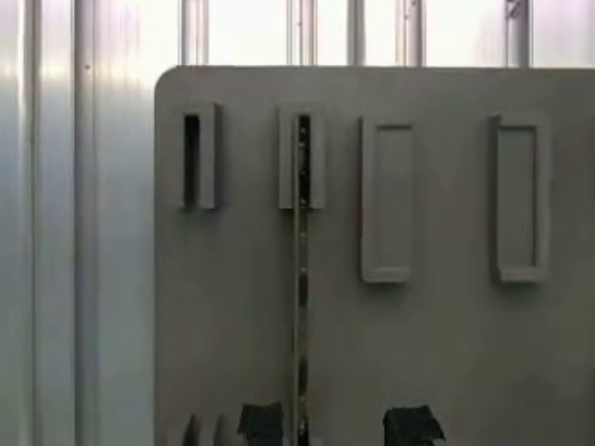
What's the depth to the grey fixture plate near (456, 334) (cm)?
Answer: 26.0 cm or so.
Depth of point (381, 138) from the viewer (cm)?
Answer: Point (381, 138) sits about 24.7 cm away.
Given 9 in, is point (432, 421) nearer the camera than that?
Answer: yes
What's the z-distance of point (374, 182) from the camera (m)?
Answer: Roughly 0.247 m.
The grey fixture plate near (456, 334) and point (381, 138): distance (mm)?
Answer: That's roughly 75 mm.
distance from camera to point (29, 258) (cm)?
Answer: It's 26.6 cm away.
